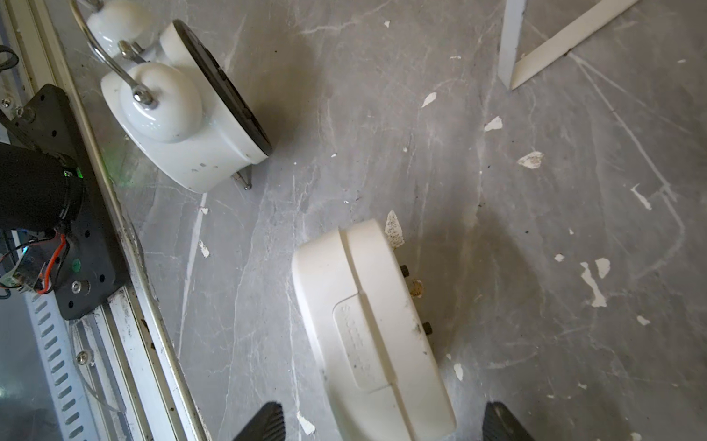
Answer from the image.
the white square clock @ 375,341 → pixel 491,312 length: 0.10m.
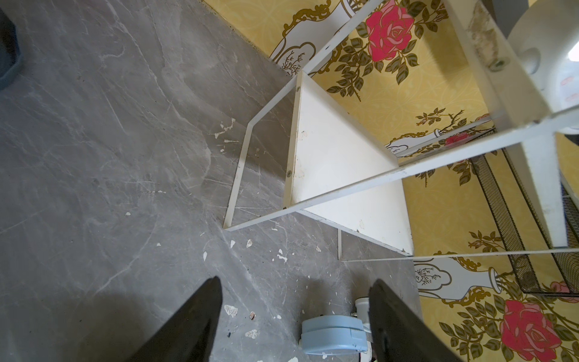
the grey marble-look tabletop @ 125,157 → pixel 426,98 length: 0.77m.
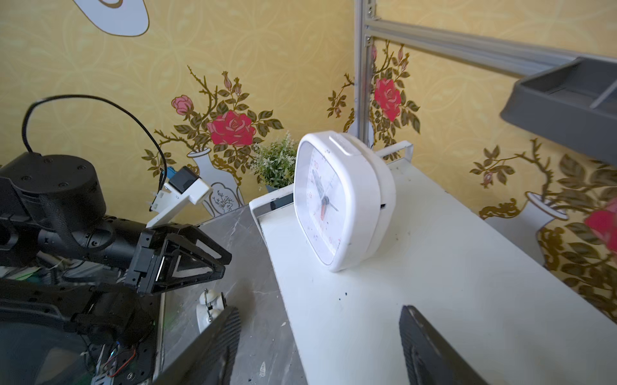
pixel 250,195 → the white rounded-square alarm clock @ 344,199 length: 0.72m.
